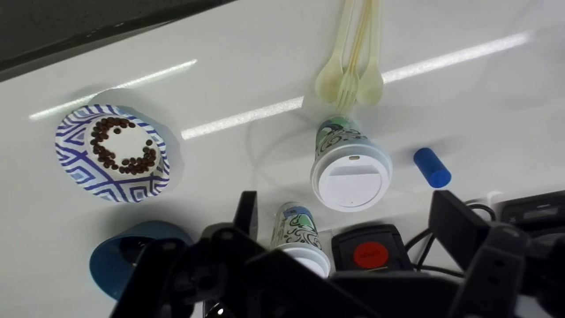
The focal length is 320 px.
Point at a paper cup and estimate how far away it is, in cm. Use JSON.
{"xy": [352, 168], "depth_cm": 33.7}
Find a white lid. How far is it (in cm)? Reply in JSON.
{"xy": [303, 252], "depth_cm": 41.2}
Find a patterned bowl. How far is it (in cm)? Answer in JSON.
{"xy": [118, 187], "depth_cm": 47.8}
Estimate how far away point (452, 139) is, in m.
0.461
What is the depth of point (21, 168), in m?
0.490
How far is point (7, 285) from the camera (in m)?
0.633
